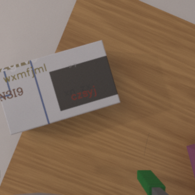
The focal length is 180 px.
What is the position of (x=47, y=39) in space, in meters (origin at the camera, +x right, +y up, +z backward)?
(-0.050, 0.057, -0.175)

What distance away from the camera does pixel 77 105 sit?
0.15 meters

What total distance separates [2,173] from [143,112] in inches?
5.95

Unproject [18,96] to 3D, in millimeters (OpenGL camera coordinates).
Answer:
(-64, 1, -140)

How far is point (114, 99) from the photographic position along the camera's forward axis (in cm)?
15.0

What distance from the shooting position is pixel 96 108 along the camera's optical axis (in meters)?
0.15

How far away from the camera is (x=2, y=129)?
0.554 ft

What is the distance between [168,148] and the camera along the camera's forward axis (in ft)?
0.61

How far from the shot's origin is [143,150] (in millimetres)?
184

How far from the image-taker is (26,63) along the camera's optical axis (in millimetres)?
141

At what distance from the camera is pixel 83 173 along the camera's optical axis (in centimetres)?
17.6

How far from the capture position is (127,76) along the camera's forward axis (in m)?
0.18

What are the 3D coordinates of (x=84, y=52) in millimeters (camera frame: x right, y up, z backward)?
(-11, 37, -147)
